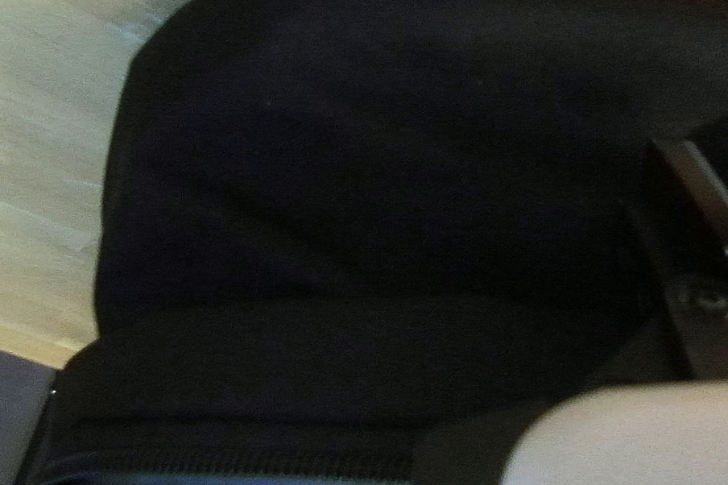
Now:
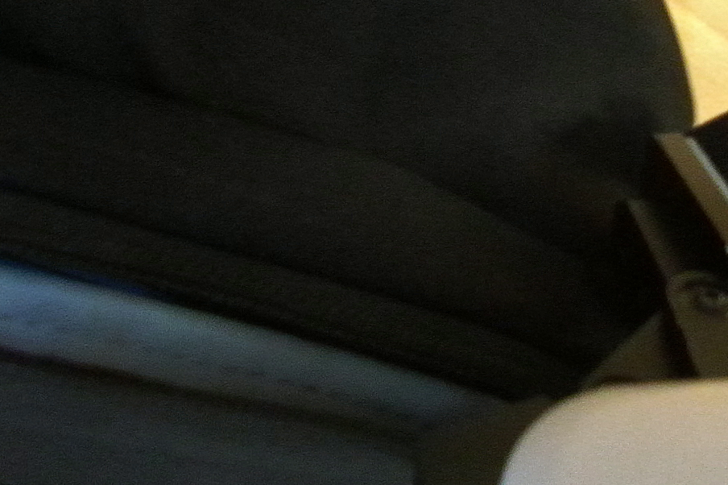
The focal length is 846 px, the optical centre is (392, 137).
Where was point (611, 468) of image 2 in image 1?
on the gripper
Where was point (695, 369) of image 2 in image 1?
on the gripper
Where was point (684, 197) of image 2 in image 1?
on the gripper
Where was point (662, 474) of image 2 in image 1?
on the gripper
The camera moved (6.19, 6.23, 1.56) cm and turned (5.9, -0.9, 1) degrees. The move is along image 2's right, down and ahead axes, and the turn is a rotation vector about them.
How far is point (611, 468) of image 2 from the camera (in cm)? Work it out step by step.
Same point in image 1: it moves with the camera, so can't triangulate
Depth by eye: about 7.3 cm
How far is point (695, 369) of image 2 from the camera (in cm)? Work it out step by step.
Same point in image 1: it moves with the camera, so can't triangulate
Depth by eye: about 10.2 cm
